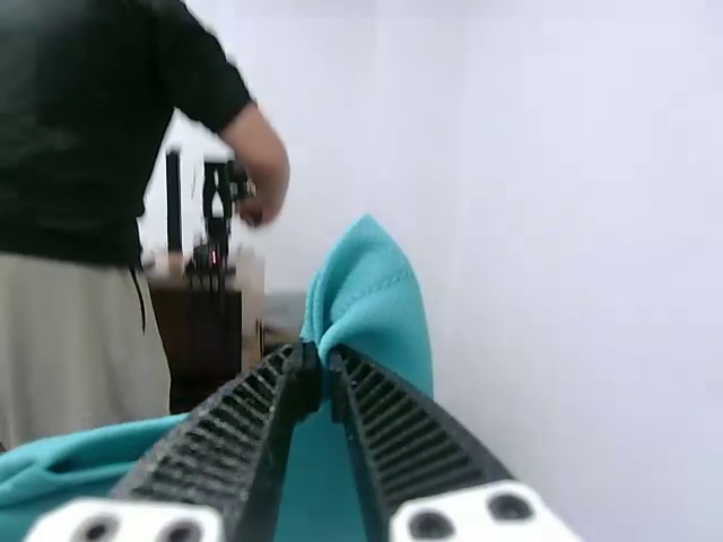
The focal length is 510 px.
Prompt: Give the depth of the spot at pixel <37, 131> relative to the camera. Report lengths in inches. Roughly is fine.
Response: The range from the camera to the spot at pixel <37, 131> is 25 in.

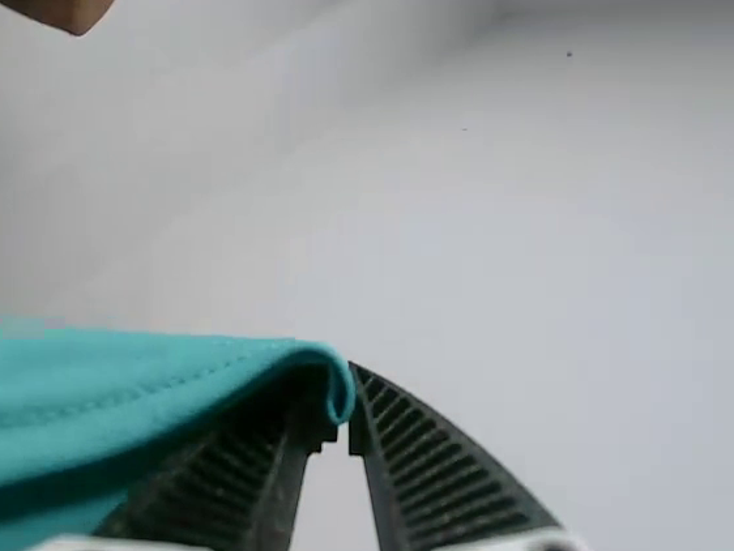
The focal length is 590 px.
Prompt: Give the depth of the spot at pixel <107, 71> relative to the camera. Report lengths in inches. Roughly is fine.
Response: The range from the camera to the spot at pixel <107, 71> is 41 in.

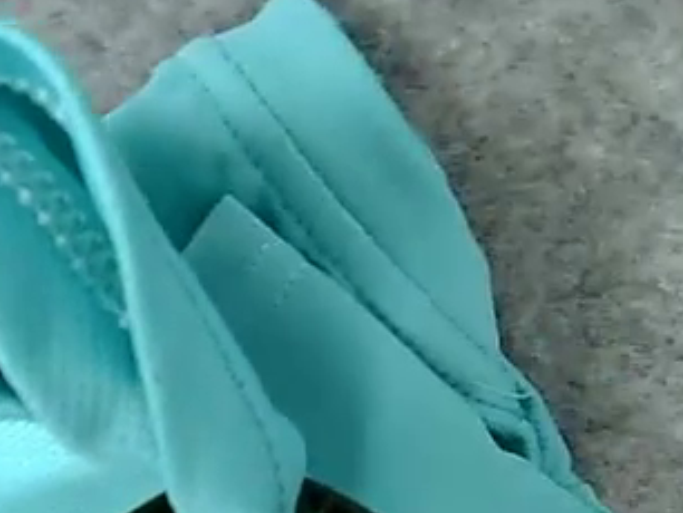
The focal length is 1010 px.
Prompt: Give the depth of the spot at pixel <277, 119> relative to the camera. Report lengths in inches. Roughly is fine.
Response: The range from the camera to the spot at pixel <277, 119> is 7 in.

